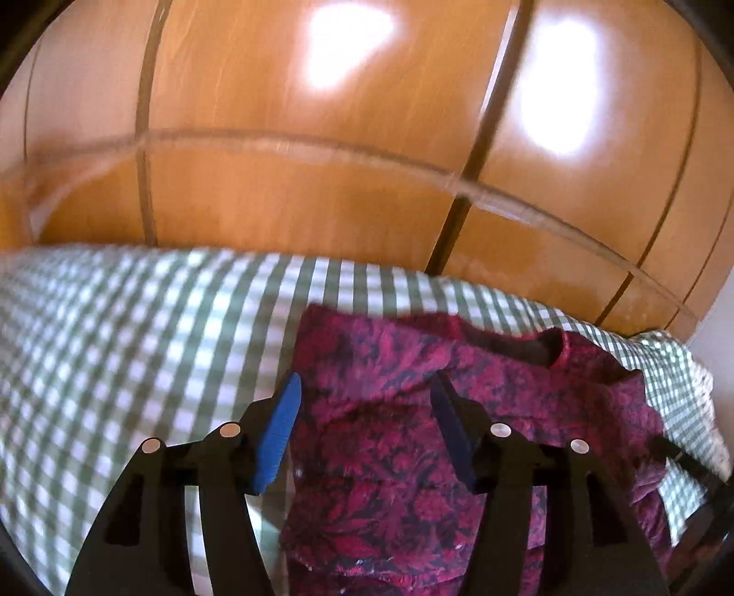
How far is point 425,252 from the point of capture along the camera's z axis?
352 mm

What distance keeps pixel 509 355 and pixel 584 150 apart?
0.959 feet

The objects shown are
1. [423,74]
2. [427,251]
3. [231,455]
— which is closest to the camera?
[231,455]

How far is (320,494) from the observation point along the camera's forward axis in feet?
0.421

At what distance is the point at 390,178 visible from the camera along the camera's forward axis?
290 mm

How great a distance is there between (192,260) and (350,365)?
0.722 feet

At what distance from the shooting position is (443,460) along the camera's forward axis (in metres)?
0.156

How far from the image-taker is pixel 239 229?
12.48 inches

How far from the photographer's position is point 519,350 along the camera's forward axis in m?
0.262

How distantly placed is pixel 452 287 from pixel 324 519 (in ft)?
0.947

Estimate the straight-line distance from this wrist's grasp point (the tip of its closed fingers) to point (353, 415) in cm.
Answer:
5.4

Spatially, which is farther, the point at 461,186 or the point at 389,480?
the point at 461,186

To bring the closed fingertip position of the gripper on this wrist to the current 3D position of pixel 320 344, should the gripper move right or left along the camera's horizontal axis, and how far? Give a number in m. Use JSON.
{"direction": "left", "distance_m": 0.034}

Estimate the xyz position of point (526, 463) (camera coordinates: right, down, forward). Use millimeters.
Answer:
(44, 43, 61)

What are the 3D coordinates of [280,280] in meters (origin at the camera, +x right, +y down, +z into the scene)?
(-0.090, -0.028, 0.282)

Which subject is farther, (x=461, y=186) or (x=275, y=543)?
(x=461, y=186)

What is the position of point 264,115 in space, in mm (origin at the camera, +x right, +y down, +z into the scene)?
(-109, -202, 233)

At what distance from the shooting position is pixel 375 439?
6.32 inches

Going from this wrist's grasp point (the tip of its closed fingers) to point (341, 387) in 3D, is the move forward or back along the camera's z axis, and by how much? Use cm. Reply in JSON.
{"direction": "forward", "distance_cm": 5.3}

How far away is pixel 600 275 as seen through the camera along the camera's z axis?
38.3 cm

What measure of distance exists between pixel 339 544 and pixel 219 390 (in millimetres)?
138

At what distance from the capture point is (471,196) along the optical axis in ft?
0.997

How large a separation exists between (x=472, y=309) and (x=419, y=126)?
215 millimetres

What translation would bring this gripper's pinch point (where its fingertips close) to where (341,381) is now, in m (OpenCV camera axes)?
(-0.018, 0.014, 0.055)

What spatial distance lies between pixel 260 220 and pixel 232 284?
96mm

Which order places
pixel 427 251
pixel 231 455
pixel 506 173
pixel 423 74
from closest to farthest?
pixel 231 455, pixel 423 74, pixel 506 173, pixel 427 251

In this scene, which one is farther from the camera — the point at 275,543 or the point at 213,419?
the point at 213,419
